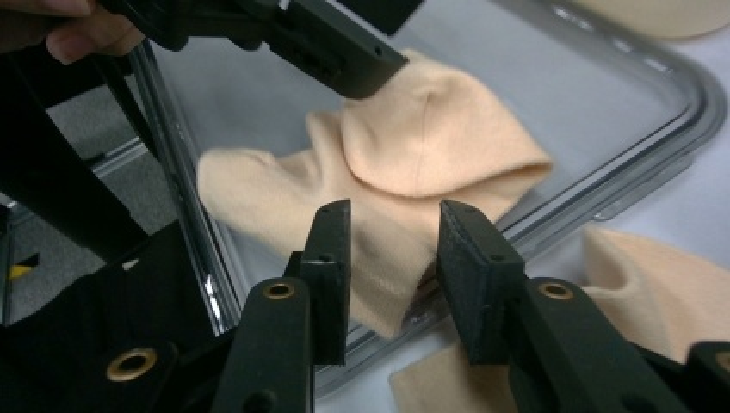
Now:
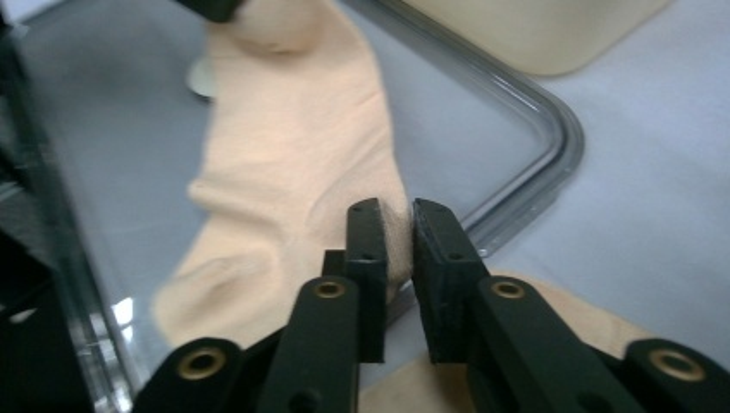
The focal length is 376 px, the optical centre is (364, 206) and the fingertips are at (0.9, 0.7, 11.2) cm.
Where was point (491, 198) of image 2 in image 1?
[604, 166]
